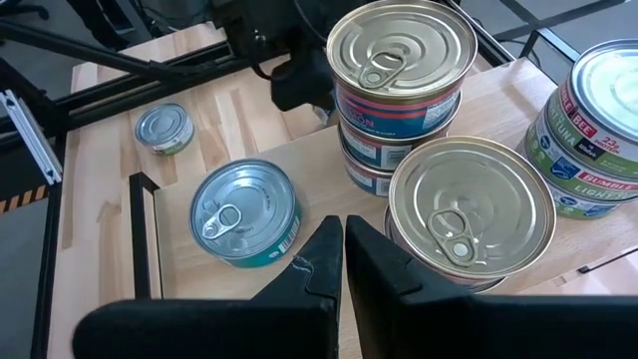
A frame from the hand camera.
The surface at (287, 276) is how far from the pale blue-topped can @ (244, 215) (m)? 0.192m
Along the optical axis, what's the offset from the surface at (349, 36) to the surface at (153, 203) (m)? 0.098m
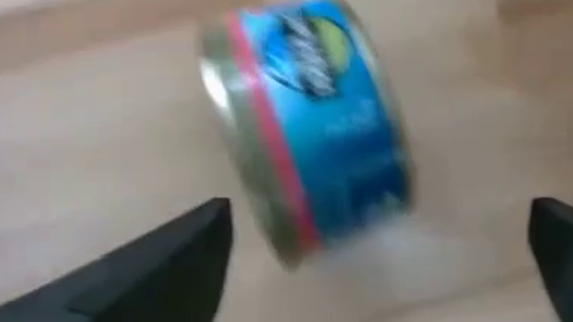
The blue-labelled can @ (305, 129) is how far from the surface at (112, 181) (m)? 0.112m
Along the optical axis, what's the offset from the blue-labelled can @ (305, 129) to the surface at (0, 236) (m)? 0.085m
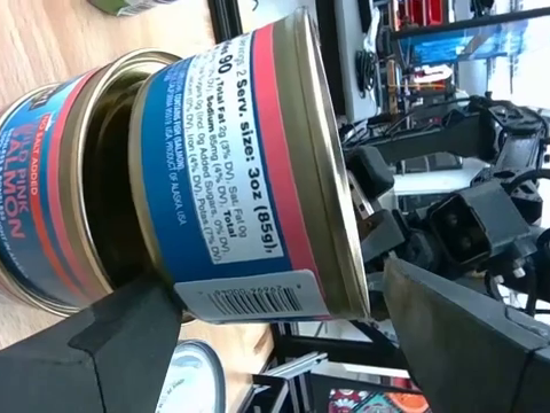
The surface at (134, 340) is how far from the blue-and-red labelled tin @ (237, 172) (m)? 0.038m
